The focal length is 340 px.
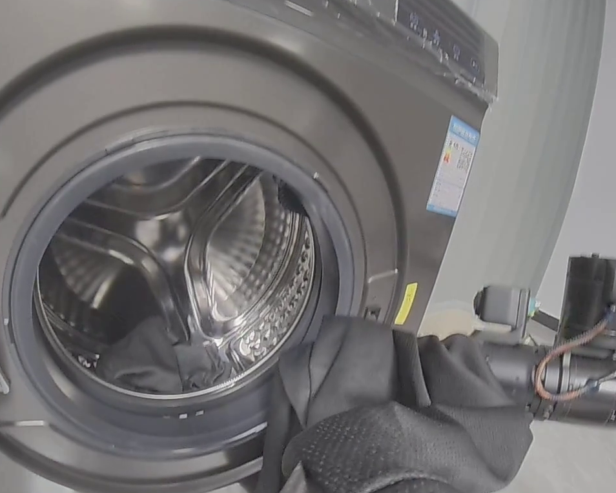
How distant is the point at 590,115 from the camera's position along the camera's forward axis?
5.954 ft

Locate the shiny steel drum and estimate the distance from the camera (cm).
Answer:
(231, 251), 59.8 cm

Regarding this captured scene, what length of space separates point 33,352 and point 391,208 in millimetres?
354

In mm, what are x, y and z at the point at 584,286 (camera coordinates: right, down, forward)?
(187, 25, 184)

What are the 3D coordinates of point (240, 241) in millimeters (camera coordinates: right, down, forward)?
(-123, -11, 607)

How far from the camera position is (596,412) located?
165 millimetres

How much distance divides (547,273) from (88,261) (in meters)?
2.607

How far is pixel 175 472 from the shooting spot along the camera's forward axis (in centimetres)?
32.4

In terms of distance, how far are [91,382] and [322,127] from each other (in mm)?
344

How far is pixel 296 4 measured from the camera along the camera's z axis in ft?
0.733

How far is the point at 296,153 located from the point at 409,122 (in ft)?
0.405

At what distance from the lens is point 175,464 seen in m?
0.322

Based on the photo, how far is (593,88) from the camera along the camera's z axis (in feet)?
5.744

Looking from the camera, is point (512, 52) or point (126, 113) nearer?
point (126, 113)

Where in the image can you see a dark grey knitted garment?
(417, 424)

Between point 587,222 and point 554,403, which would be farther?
point 587,222

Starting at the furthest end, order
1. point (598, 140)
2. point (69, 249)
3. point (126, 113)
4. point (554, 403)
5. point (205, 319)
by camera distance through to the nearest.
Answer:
1. point (598, 140)
2. point (205, 319)
3. point (69, 249)
4. point (126, 113)
5. point (554, 403)

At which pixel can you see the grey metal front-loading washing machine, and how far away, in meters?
(140, 31), 0.187 meters

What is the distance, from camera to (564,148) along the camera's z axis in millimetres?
1688

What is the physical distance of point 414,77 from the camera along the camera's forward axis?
0.982 ft
